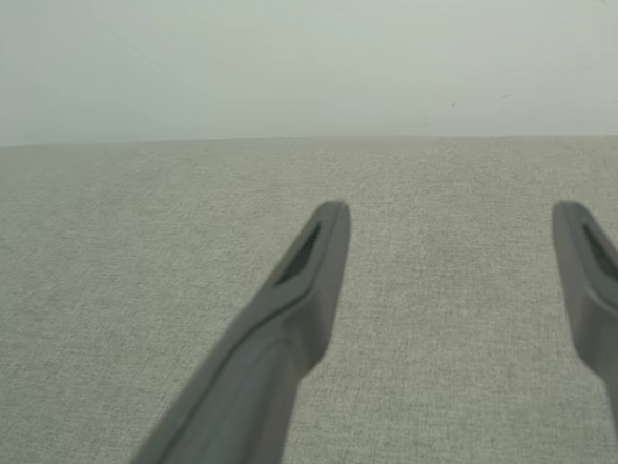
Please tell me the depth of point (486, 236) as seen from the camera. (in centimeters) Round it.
Approximately 35 centimeters.

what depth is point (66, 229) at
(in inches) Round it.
Approximately 19 inches.

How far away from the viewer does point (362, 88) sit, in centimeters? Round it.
Approximately 67 centimeters.

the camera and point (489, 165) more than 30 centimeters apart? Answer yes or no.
Yes.

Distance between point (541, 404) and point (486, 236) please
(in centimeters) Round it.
Approximately 14 centimeters.

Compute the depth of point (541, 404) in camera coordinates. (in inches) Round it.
Approximately 10 inches.

